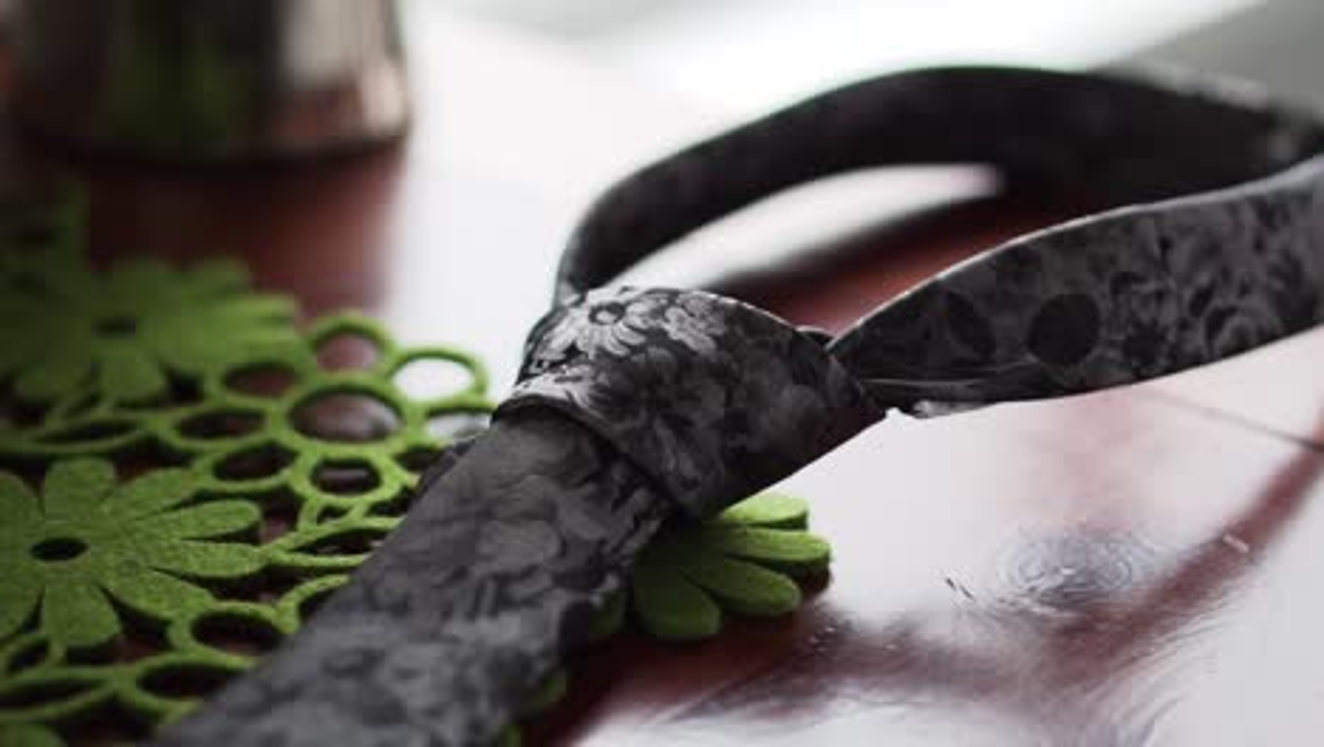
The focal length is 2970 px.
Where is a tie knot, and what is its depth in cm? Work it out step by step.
Location: (691, 389)
Edge pixels: (527, 349), (867, 425)
Size in pixels = sqrt((867 - 527)^2 + (425 - 349)^2) = 348 px
Real size ≈ 4.7 cm
Depth = focal length * real size / size in pixels = 2970 * 4.7 / 348 = 40.1 cm
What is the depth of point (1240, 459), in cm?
44.7
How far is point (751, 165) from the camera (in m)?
0.512
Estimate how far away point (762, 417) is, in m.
0.400
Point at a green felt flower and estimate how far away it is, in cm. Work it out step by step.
Location: (725, 567)
Edge pixels: (635, 606), (813, 536)
Size in pixels = sqrt((813 - 635)^2 + (606 - 536)^2) = 191 px
Real size ≈ 2.6 cm
Depth = focal length * real size / size in pixels = 2970 * 2.6 / 191 = 40.4 cm
